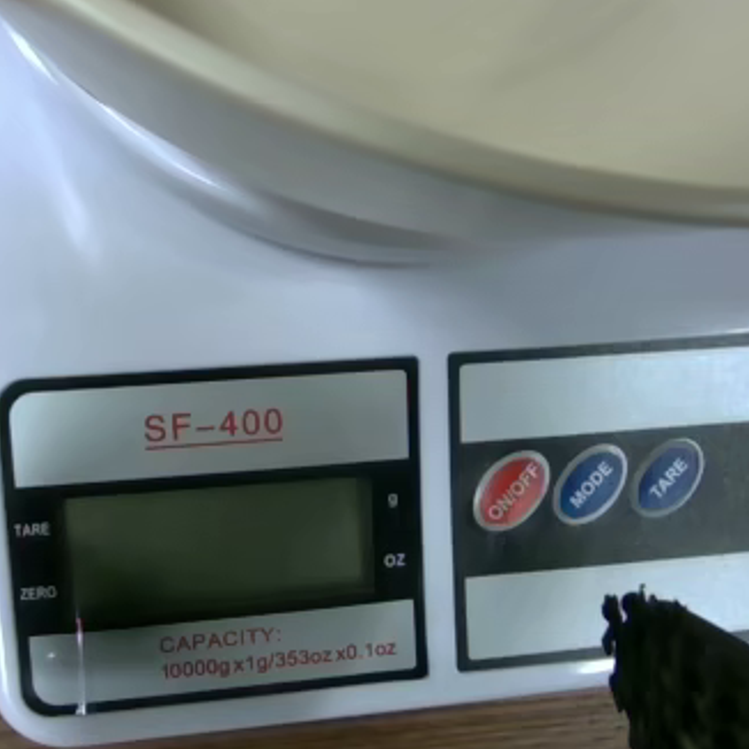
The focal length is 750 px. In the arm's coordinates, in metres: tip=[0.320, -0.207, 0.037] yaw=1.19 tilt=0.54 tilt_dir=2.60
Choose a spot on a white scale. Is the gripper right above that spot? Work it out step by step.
White scale: pixel (336, 465)
Spot straight below the gripper: (261, 588)
Gap right in the image: about 0.012 m
Gap up in the image: about 0.021 m
Image right, in the arm's axes = (cos(yaw), sin(yaw)) = (cos(1.19), sin(1.19)) = (0.372, 0.928)
Image up, in the arm's axes = (-sin(yaw), cos(yaw)) = (-0.928, 0.372)
Move = gap right * image right + gap up * image up = 0.012 * (0.372, 0.928) + 0.021 * (-0.928, 0.372) = (-0.015, 0.019) m
Target = tip + move = (0.320, -0.207) + (-0.015, 0.019) = (0.305, -0.188) m
Distance to move = sqrt((-0.015)^2 + 0.019^2) = 0.024 m
Lined up (within 0.02 m)? 0.024 >= 0.02, so no
